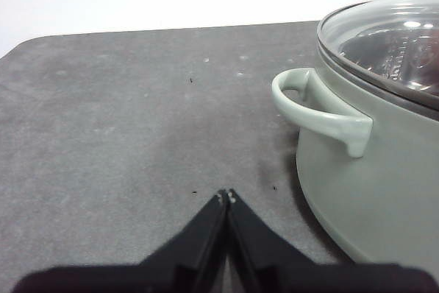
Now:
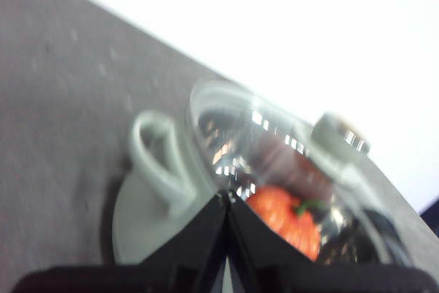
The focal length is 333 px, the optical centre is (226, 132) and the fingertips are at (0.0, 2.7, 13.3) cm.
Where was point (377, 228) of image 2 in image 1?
out of view
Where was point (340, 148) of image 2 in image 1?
out of view
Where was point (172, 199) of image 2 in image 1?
[346, 134]
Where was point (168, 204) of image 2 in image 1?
[343, 140]
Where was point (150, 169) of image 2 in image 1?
[304, 112]
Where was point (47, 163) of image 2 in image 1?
[227, 165]
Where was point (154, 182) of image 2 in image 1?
[316, 124]
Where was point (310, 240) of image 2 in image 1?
out of view
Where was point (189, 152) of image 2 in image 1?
[345, 81]
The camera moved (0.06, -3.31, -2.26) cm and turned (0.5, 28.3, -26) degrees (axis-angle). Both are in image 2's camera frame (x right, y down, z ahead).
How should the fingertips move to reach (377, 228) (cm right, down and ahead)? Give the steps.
In image 1: out of view, so can't triangulate
Depth by eye ~ 34.2 cm
Right of the camera ~ 15.4 cm
Down from the camera ~ 9.7 cm
From the fingertips = (right, down, depth) - fingertips = (15.4, 9.7, 34.2) - (0.0, 2.7, 13.3) = (15.4, 7.0, 20.9) cm
Between the fingers? no
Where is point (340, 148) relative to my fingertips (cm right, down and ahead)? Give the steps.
In image 1: out of view, so can't triangulate
Depth by eye ~ 27.8 cm
Right of the camera = (x - centre x) * depth / focal length = (340 - 226) * 27.8 / 333 = 9.5 cm
Down from the camera = (y - centre y) * depth / focal length = (148 - 132) * 27.8 / 333 = 1.3 cm
From the fingertips = (right, down, depth) - fingertips = (9.5, 1.3, 27.8) - (0.0, 2.7, 13.3) = (9.5, -1.4, 14.5) cm
Between the fingers? no
